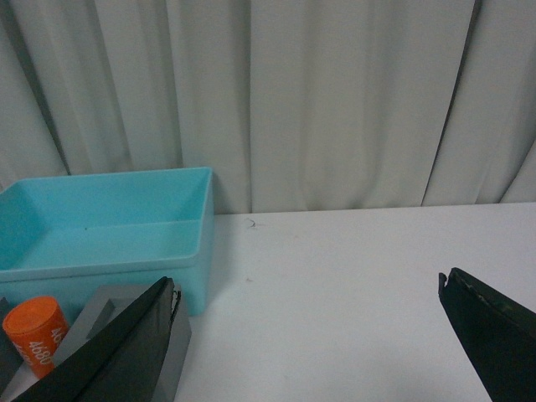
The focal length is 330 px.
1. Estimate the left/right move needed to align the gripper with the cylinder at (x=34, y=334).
left: 23.0 centimeters
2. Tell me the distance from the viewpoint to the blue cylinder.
not visible
